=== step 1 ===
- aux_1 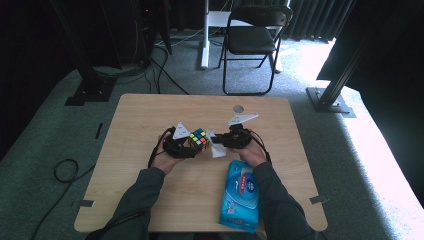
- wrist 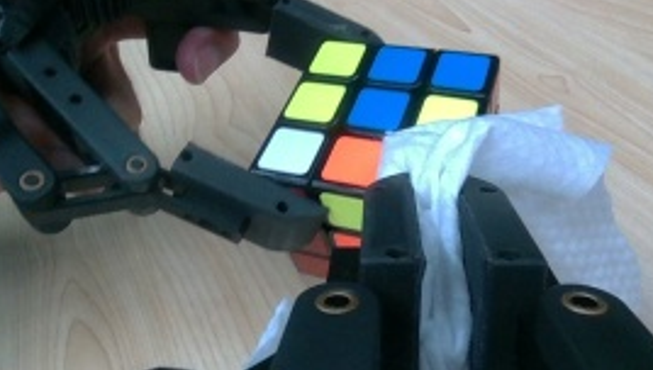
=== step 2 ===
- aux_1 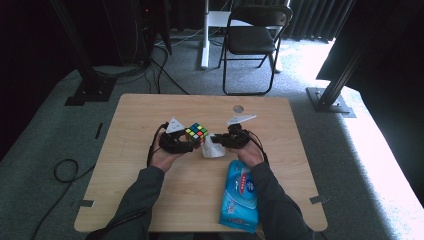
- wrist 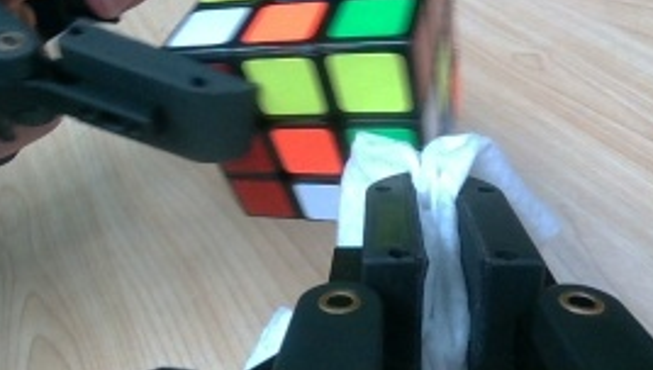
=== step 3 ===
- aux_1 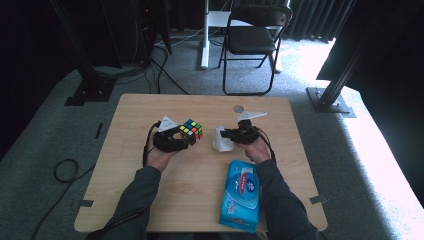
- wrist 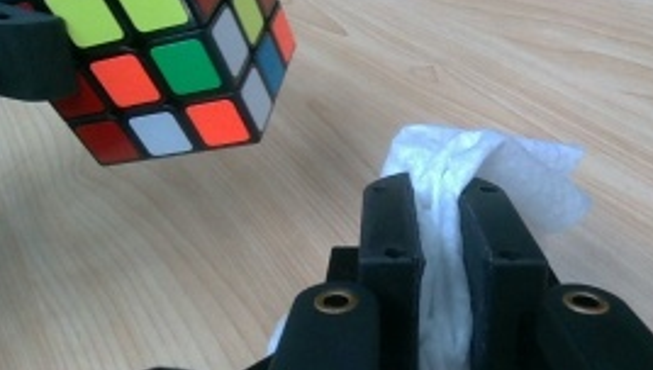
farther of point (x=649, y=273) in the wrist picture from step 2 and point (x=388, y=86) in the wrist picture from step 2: point (x=649, y=273) in the wrist picture from step 2
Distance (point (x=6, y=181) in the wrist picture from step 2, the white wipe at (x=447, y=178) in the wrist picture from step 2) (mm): 341
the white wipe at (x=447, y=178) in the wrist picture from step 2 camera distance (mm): 93
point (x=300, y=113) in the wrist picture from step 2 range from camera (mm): 116
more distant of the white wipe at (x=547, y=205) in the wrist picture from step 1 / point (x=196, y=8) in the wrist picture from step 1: point (x=196, y=8) in the wrist picture from step 1
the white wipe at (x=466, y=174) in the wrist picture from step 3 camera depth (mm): 102
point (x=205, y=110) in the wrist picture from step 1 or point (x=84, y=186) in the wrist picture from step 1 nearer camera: point (x=84, y=186) in the wrist picture from step 1
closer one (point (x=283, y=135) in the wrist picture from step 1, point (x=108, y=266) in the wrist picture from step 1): point (x=283, y=135) in the wrist picture from step 1
